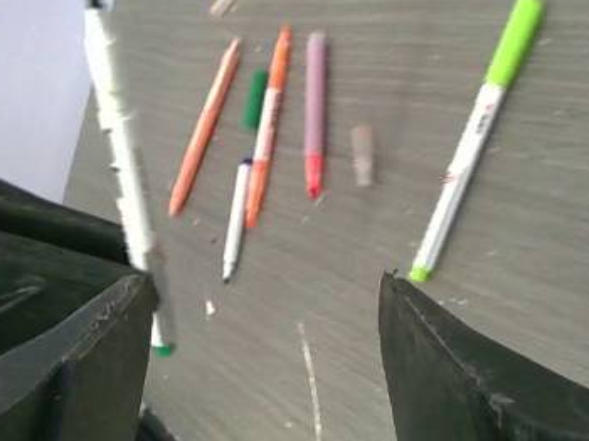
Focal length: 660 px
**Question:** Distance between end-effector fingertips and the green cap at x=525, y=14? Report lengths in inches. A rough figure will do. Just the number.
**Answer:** 8

